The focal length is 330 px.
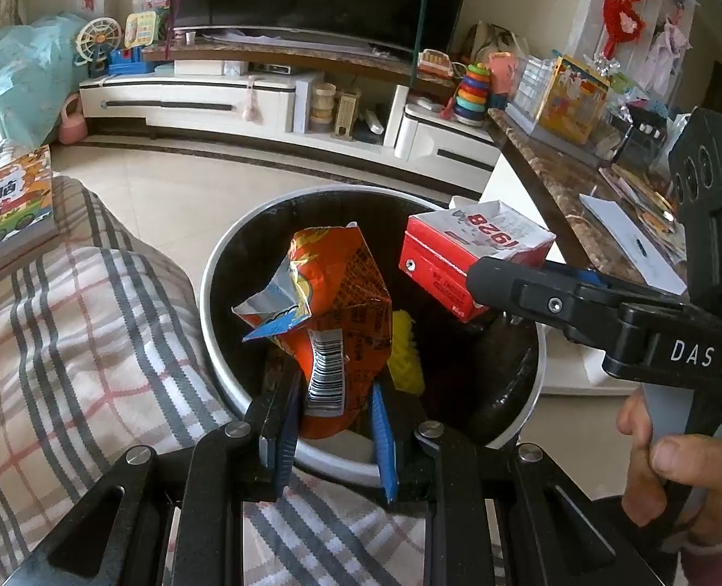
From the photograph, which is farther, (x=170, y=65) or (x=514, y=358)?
(x=170, y=65)

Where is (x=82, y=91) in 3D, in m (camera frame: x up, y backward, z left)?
(0.972, -0.941, 1.309)

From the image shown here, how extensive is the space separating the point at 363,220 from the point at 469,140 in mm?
1043

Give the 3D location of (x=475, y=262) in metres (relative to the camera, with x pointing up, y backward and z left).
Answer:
(0.011, -0.124, -0.045)

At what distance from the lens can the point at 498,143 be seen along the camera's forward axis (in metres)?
0.75

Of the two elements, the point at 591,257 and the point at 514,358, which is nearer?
the point at 514,358

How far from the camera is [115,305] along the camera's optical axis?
0.15 metres

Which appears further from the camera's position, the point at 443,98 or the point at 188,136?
the point at 188,136

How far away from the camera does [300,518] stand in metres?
0.12

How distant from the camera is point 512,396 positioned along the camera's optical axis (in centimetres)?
17.0

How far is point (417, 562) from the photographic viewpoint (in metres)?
0.11

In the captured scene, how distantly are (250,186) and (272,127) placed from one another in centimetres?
26.9

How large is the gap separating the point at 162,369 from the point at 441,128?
1.19 m

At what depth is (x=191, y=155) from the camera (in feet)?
3.77

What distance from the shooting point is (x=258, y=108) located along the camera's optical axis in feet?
3.51

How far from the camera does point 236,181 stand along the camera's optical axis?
1085 mm

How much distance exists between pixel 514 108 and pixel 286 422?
38.52 inches

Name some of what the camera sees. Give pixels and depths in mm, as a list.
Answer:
- plaid-covered sofa [79,339]: 131 mm
- orange snack wrapper [335,317]: 92 mm
